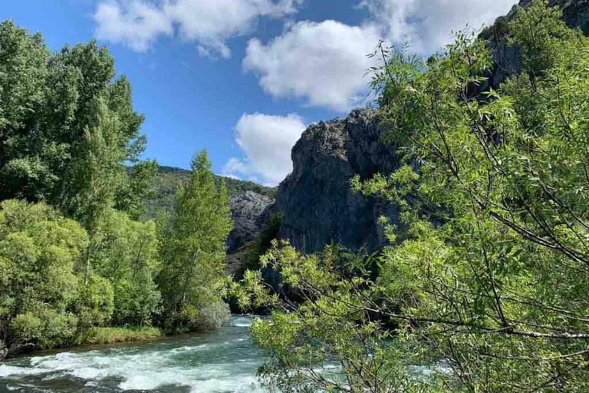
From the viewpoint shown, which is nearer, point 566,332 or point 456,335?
point 566,332

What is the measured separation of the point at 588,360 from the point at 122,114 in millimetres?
28729

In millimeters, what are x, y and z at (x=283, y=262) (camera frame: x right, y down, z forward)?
(-129, 796, 4707)

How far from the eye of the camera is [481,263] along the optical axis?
2.16m

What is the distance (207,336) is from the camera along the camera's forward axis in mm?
24719

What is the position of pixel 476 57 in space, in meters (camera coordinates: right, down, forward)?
(1.21, -0.92, 2.57)

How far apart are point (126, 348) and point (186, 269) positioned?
26.6ft

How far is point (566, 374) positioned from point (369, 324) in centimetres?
212

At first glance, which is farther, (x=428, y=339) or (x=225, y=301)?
(x=225, y=301)

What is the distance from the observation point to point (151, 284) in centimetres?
2439

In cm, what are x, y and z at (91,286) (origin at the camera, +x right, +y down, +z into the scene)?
(-1033, 459, 1969)

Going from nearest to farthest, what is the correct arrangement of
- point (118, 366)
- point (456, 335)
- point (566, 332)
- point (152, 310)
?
point (566, 332) → point (456, 335) → point (118, 366) → point (152, 310)

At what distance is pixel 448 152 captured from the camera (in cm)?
240

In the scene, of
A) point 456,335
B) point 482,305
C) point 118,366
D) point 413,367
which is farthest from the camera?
point 118,366

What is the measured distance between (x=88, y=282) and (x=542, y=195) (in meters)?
21.9

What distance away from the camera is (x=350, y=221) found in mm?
51406

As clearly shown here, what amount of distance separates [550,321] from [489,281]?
1316 millimetres

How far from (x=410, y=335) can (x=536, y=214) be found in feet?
7.18

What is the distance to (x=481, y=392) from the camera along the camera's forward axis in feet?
10.3

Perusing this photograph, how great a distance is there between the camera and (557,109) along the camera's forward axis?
2.39 meters

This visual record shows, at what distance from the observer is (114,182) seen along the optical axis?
22.5 meters

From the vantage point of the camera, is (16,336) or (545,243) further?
(16,336)

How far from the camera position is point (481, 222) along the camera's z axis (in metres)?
2.27
